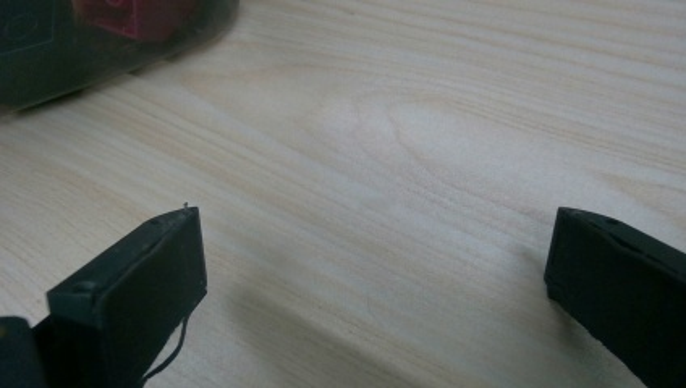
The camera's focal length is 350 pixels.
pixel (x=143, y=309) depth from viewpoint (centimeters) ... 6.3
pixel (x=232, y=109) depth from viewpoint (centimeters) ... 13.6
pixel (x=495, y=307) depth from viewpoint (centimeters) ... 9.6
